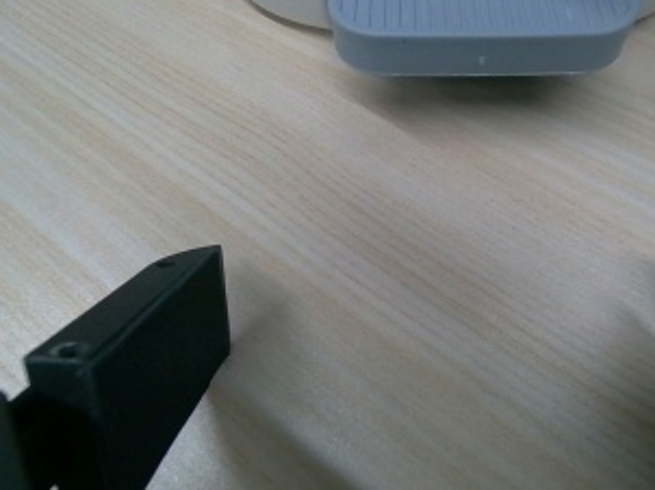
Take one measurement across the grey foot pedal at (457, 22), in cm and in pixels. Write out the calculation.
True size ≈ 6.2 cm
Opposite edges: (332, 22), (632, 22)
Apparent size = 632 − 332 = 300 px
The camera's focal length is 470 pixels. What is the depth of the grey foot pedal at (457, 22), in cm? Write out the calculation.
Distance = focal length × true size ÷ apparent size = 470 × 6.2 ÷ 300 = 9.7 cm
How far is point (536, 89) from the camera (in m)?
0.131
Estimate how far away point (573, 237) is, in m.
0.110
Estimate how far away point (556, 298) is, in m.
0.104
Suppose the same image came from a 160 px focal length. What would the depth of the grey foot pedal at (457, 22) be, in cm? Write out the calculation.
Distance = focal length × true size ÷ apparent size = 160 × 6.2 ÷ 300 = 3.3 cm
